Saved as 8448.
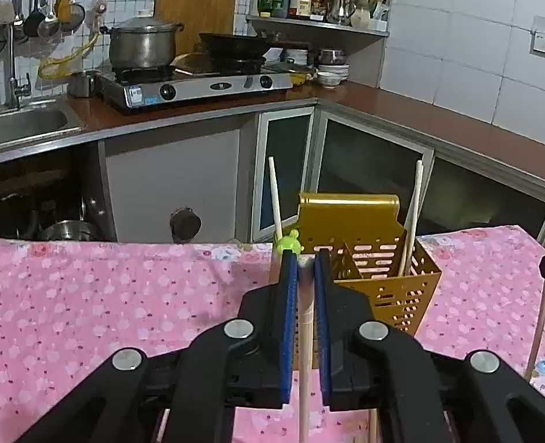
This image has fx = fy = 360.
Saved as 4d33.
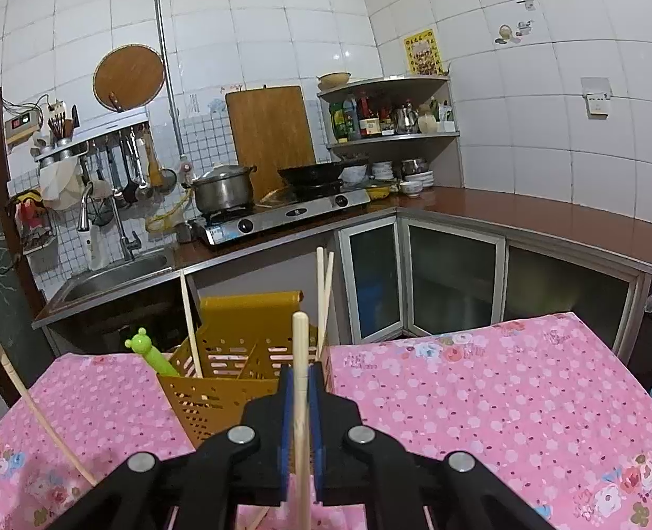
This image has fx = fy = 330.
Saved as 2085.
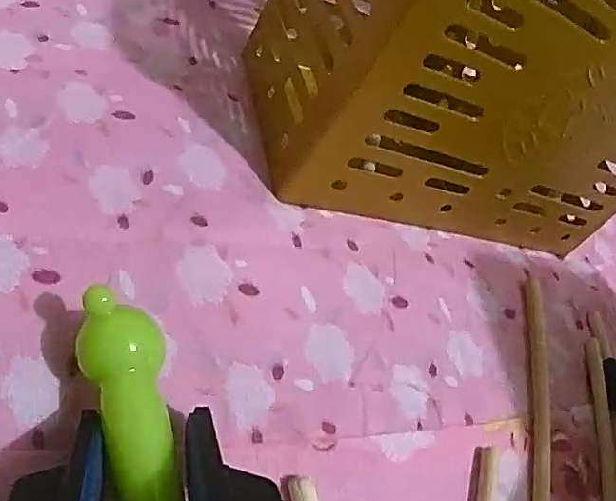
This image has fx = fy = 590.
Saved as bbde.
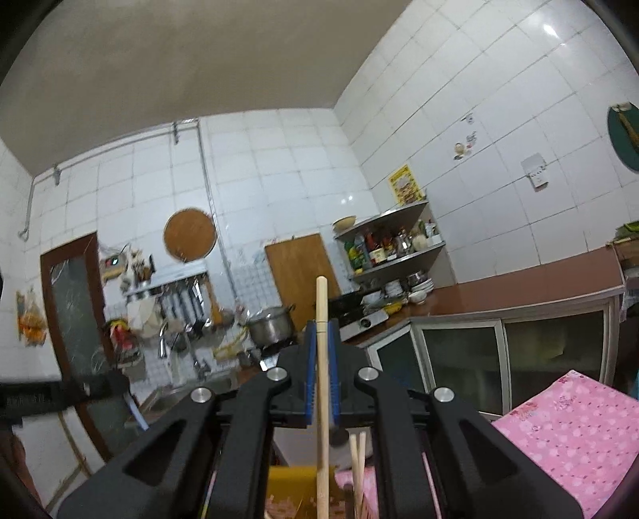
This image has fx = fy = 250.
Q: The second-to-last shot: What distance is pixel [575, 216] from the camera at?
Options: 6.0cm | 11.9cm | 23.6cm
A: 23.6cm
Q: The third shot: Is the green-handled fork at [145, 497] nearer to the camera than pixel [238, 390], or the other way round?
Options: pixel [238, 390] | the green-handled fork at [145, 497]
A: the green-handled fork at [145, 497]
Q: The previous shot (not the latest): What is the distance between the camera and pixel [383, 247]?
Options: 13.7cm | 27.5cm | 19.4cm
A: 19.4cm
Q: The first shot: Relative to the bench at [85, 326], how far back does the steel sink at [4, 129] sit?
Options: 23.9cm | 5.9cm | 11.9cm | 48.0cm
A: 48.0cm
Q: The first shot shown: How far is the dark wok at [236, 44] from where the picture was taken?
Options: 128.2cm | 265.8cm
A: 128.2cm
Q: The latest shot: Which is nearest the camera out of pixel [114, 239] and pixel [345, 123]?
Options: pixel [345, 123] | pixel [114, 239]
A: pixel [114, 239]
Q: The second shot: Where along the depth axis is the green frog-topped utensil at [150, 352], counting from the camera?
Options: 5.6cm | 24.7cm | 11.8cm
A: 24.7cm
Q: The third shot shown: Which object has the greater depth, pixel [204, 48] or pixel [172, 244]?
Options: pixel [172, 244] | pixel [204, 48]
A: pixel [204, 48]
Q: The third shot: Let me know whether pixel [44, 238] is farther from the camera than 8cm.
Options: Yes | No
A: Yes
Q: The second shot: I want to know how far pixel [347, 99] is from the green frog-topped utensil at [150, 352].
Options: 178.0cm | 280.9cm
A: 178.0cm
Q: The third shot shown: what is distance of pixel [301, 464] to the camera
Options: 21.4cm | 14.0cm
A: 14.0cm
